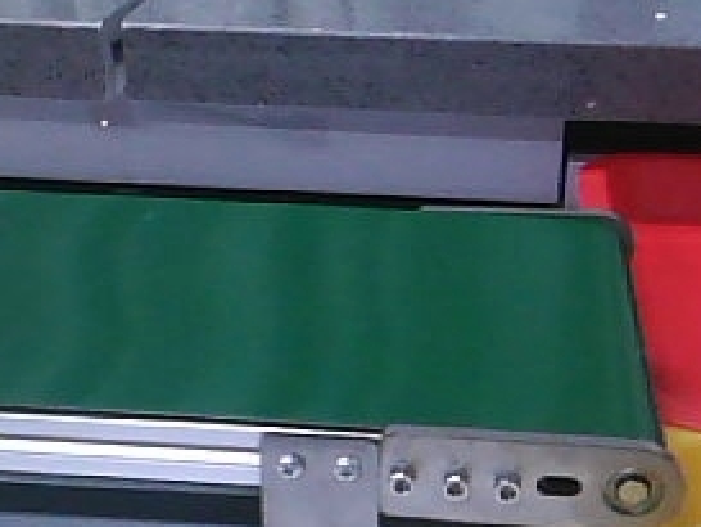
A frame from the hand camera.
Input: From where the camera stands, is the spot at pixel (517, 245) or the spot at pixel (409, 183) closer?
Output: the spot at pixel (517, 245)
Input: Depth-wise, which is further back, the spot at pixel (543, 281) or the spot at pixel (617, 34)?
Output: the spot at pixel (617, 34)
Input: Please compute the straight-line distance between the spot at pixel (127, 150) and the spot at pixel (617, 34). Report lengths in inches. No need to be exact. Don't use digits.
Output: ten inches
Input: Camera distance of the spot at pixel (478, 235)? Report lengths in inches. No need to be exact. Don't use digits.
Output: eighteen inches
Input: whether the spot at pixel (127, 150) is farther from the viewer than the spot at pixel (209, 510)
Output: yes
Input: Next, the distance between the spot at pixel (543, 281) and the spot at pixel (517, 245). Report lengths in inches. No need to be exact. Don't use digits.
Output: one inch
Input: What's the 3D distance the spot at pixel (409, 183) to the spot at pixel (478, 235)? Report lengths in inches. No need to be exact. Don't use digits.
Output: eight inches
